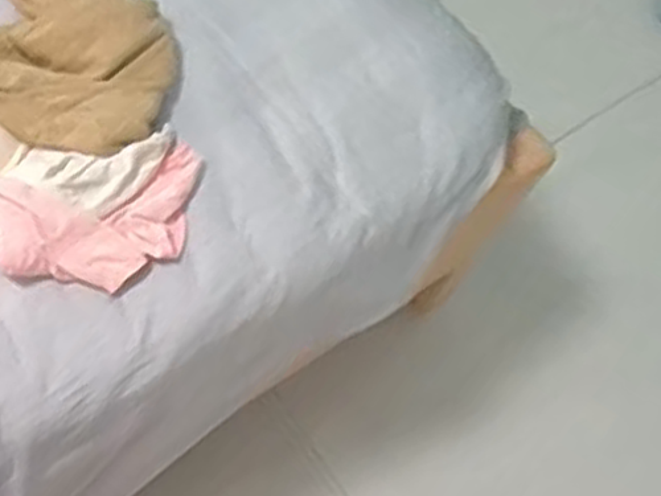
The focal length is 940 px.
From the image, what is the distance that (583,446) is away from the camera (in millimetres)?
1473

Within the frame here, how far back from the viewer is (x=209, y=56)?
91.0 cm

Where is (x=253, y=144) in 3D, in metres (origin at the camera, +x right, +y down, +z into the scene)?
(-0.077, -0.097, 0.878)

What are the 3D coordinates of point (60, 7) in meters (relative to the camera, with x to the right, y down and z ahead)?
(-0.267, -0.237, 0.882)

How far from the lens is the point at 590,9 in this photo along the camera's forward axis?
1.76m

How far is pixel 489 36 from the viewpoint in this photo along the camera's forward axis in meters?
1.87

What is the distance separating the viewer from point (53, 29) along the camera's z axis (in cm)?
84.3

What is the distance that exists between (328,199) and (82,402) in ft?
0.94

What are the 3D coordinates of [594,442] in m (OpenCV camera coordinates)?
(0.357, 0.273, 1.473)

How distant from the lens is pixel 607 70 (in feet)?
5.82

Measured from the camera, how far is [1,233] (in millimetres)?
779

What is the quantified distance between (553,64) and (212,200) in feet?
3.75

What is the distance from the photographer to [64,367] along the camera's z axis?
78.3 cm

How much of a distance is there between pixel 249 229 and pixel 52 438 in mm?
250

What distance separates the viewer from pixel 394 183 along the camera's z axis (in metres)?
0.89
